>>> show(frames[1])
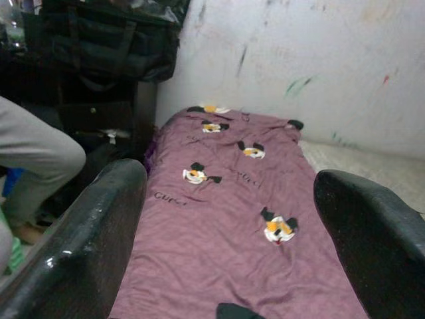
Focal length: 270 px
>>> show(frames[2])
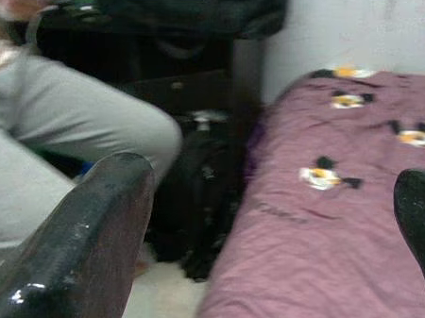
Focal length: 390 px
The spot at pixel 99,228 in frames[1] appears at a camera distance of 0.062 meters.
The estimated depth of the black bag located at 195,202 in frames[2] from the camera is 1.005 meters.
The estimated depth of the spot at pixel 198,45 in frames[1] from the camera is 1.267 meters.
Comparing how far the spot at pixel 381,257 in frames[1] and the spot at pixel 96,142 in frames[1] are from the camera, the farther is the spot at pixel 96,142 in frames[1].
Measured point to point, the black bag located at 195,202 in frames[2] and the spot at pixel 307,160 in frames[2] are 0.317 meters apart.
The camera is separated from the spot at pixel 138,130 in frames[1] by 1.109 meters.
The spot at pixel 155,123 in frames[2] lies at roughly 0.848 meters from the camera.
